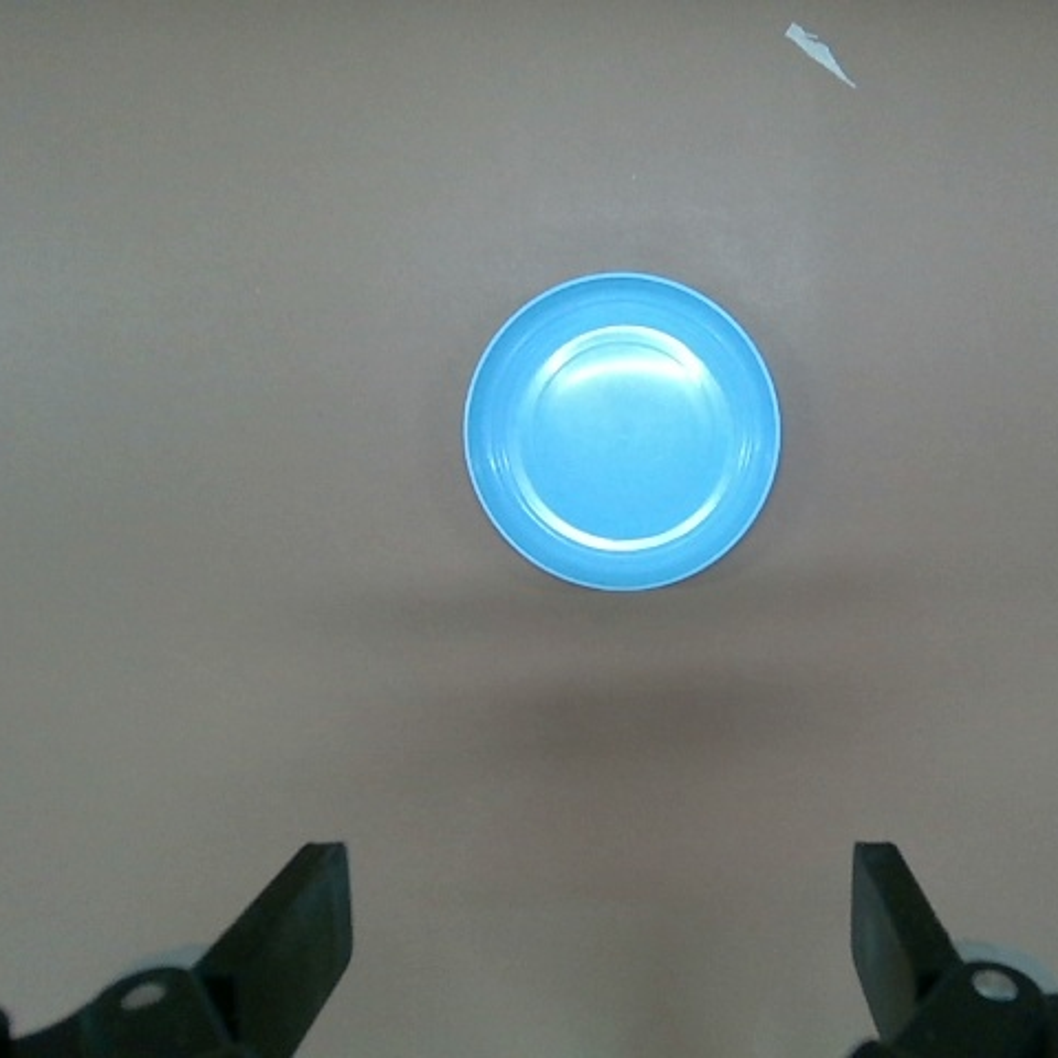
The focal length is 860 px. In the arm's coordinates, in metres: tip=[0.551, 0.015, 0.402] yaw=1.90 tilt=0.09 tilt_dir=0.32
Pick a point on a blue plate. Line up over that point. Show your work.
Blue plate: at (622, 430)
Spot straight below the gripper: (641, 522)
Offset right in the picture ≈ -0.011 m
Offset up in the picture ≈ 0.060 m
Picture right, in the arm's axes = (cos(yaw), sin(yaw)) = (cos(1.90), sin(1.90)) = (-0.323, 0.946)
Picture up, in the arm's axes = (-sin(yaw), cos(yaw)) = (-0.946, -0.323)
Move = offset right · picture right + offset up · picture up = -0.011 · (-0.323, 0.946) + 0.060 · (-0.946, -0.323) = (-0.053, -0.030) m
New position = tip + move = (0.551, 0.015) + (-0.053, -0.030) = (0.498, -0.015) m
Distance to move = √((-0.053)² + (-0.030)²) = 0.061 m
Lined up to begin with (within 0.02 m)? 0.061 ≥ 0.02, so no
